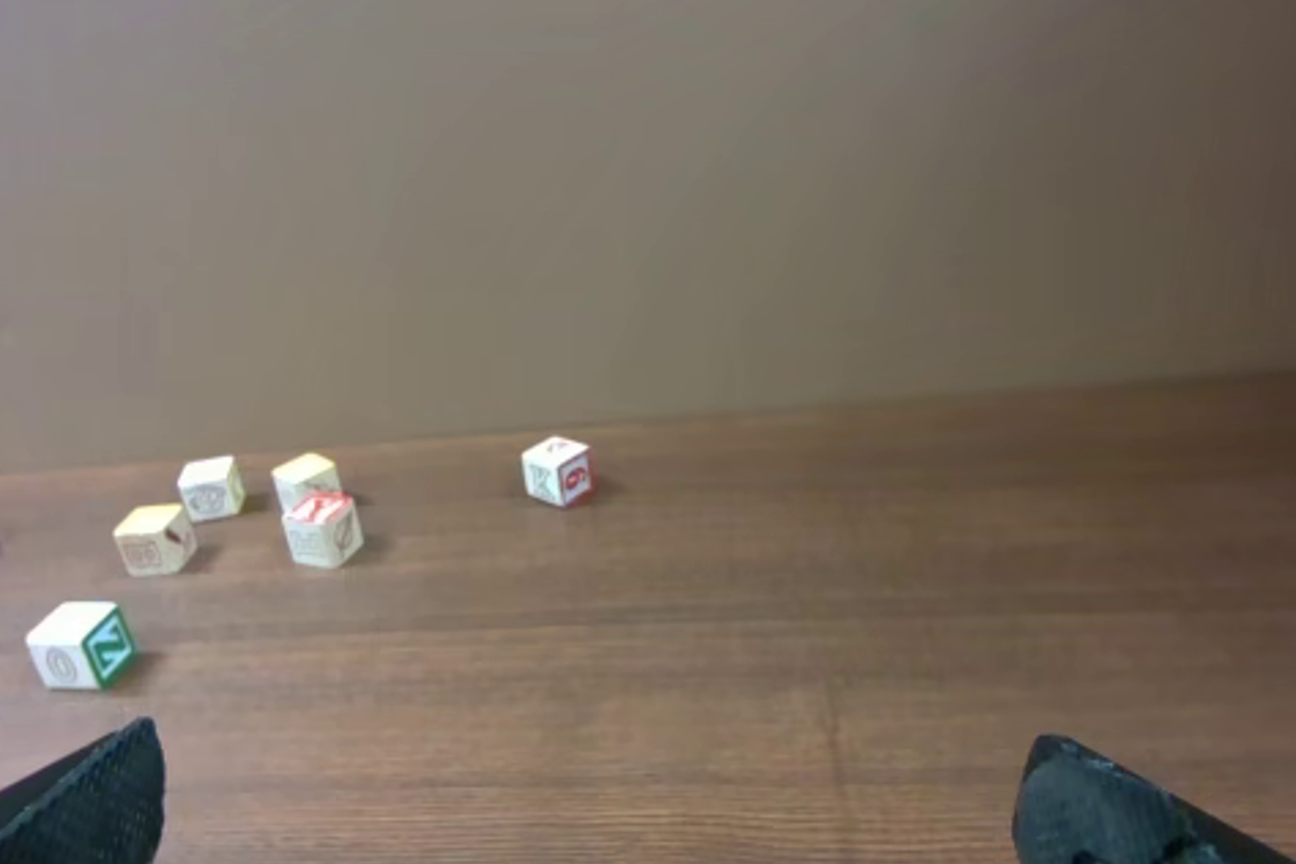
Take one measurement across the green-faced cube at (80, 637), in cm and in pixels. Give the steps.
True size ≈ 4.0 cm
Opposite edges: (80, 602), (80, 687)
Apparent size = 687 - 602 = 85 px
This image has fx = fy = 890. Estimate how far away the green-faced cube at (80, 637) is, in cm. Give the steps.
Depth = focal length · true size / apparent size = 890 · 4.0 / 85 = 41.9 cm
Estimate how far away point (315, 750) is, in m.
0.36
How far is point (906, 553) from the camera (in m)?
0.45
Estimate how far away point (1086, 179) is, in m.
0.56
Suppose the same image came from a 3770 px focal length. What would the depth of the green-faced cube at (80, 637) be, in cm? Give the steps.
Depth = focal length · true size / apparent size = 3770 · 4.0 / 85 = 177.4 cm
